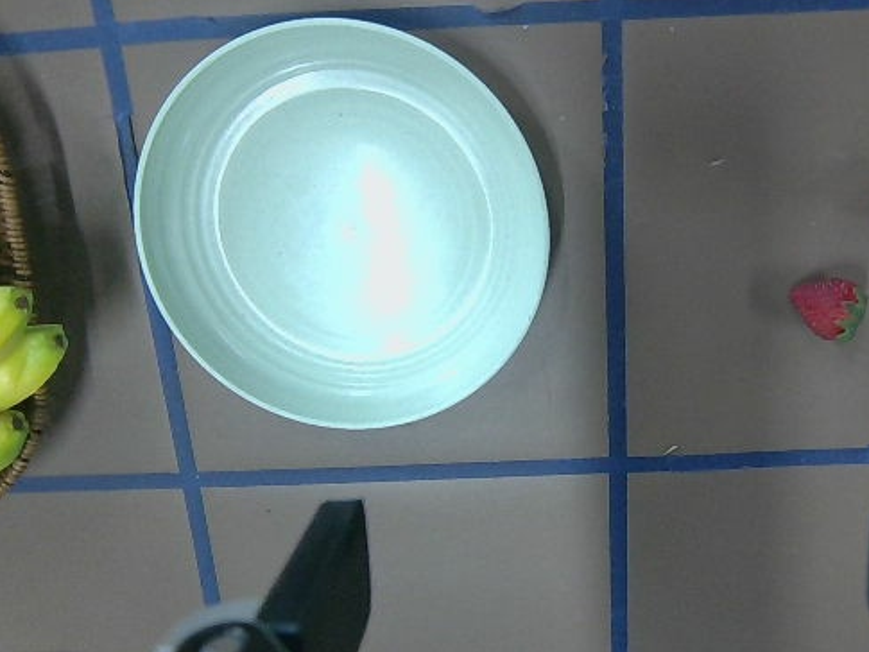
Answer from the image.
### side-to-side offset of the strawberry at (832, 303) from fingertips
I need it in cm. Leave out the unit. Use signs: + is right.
+11.7

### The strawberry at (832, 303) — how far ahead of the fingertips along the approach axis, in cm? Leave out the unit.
25.6

